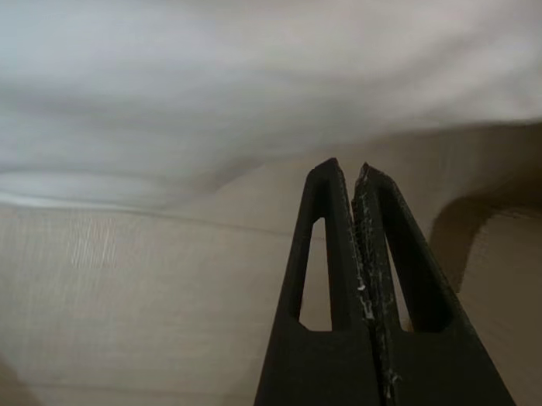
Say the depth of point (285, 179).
22 in.
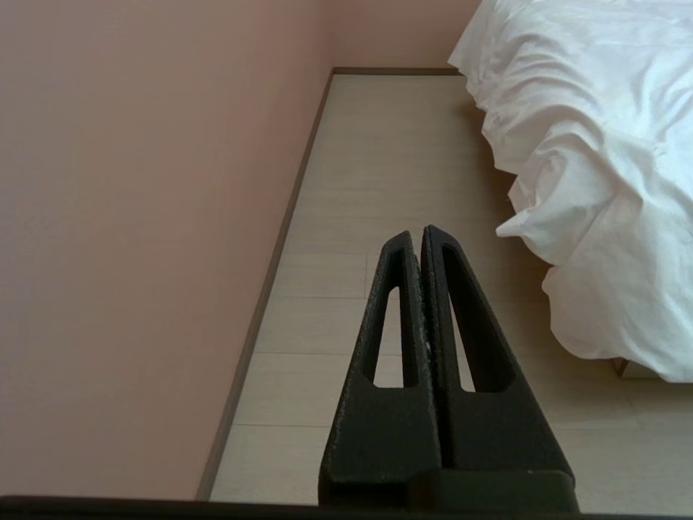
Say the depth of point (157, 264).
27 in.
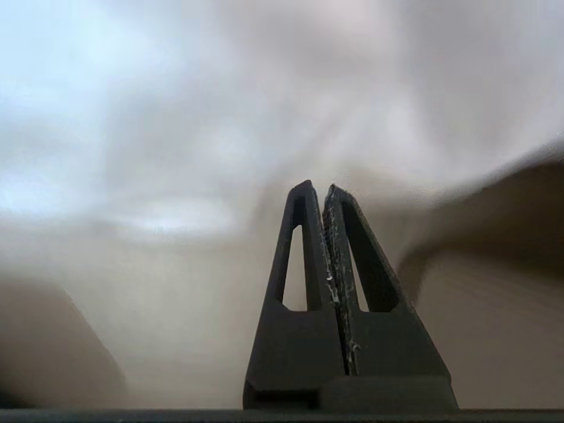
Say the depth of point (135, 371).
25 in.
